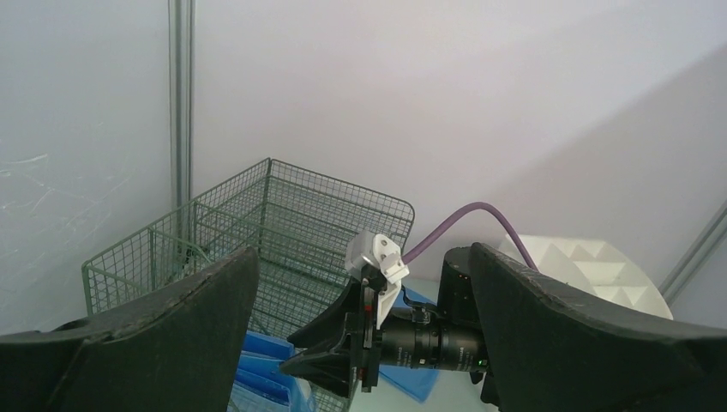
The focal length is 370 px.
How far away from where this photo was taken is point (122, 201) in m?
0.56

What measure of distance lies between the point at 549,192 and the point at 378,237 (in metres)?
0.62

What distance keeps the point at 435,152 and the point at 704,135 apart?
1.815 feet

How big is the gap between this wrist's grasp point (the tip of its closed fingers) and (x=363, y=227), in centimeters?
63.6

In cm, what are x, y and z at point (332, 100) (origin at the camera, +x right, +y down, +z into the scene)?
(-6.3, -20.3, 70.0)

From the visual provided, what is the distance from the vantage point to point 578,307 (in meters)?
0.08

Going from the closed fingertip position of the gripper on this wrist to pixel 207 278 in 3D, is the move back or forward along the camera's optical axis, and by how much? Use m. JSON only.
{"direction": "back", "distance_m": 0.045}

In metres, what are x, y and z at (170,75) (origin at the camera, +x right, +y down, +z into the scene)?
(-0.338, -0.229, 0.632)

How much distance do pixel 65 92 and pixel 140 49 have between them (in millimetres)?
159

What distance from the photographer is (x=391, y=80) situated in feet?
2.24

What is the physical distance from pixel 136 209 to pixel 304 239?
1.058 feet

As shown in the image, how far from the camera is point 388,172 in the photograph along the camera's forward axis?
772 millimetres

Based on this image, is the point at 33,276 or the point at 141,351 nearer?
the point at 141,351

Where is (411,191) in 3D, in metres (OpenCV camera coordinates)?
(0.098, -0.034, 0.795)

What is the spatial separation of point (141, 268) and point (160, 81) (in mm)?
318

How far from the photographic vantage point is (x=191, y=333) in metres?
0.09

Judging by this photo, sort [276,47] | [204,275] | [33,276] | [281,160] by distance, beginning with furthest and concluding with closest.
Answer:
[281,160], [276,47], [33,276], [204,275]

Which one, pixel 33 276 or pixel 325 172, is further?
pixel 325 172

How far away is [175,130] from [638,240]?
1.05 m

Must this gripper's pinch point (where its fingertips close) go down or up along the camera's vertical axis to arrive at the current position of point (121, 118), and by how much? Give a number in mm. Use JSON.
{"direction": "up", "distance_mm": 145}

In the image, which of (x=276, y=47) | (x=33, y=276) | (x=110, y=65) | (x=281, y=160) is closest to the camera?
(x=33, y=276)

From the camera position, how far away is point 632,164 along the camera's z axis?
0.78 metres

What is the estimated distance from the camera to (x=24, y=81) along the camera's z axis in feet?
1.16

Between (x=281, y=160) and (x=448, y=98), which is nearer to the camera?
(x=448, y=98)

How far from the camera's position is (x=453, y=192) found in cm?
79.9

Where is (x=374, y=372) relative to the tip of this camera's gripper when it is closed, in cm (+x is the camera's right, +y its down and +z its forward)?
(1.0, 13.7, 19.5)

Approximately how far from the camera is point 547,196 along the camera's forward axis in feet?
2.66
